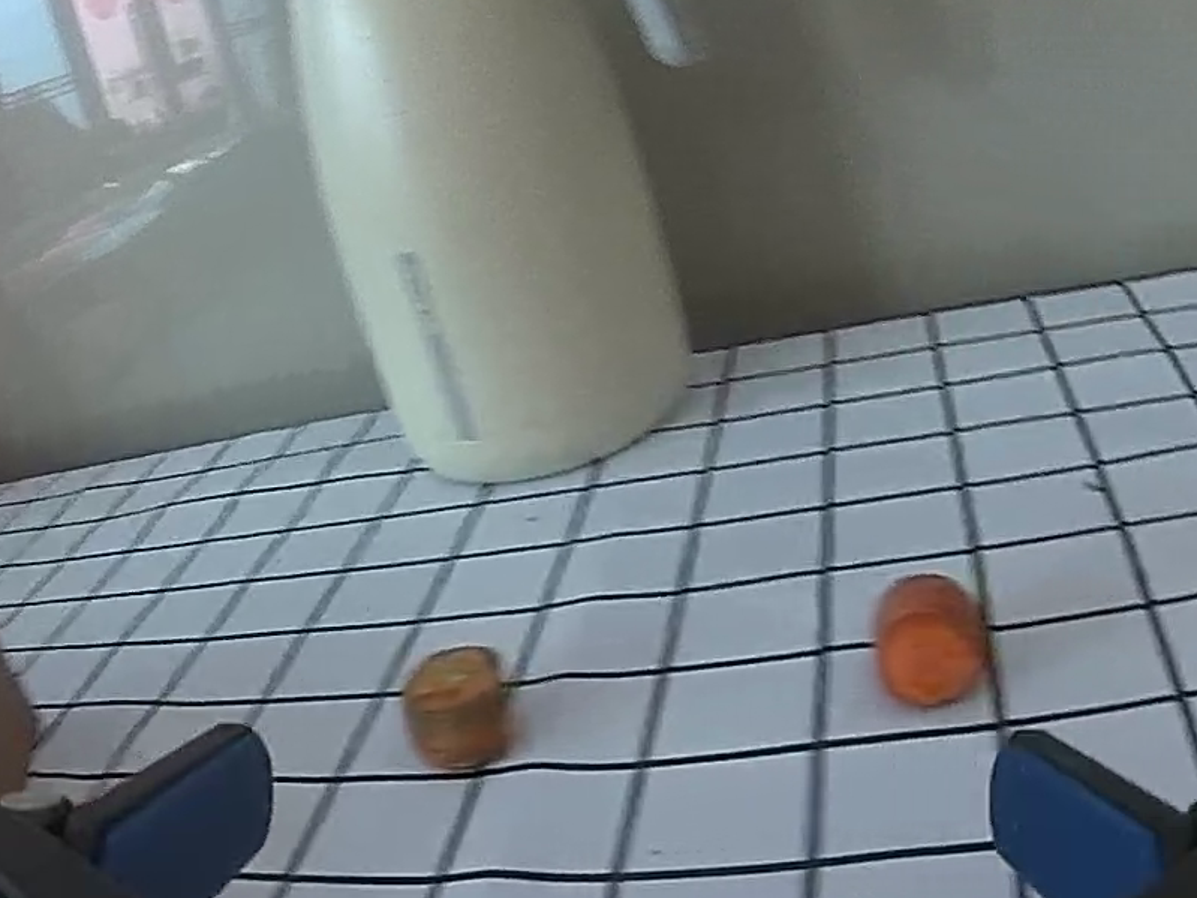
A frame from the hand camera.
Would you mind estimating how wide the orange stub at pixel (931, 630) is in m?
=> The orange stub at pixel (931, 630) is approximately 0.028 metres in width.
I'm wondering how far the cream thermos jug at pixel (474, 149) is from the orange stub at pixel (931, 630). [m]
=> From the orange stub at pixel (931, 630) to the cream thermos jug at pixel (474, 149) it is 0.244 metres.
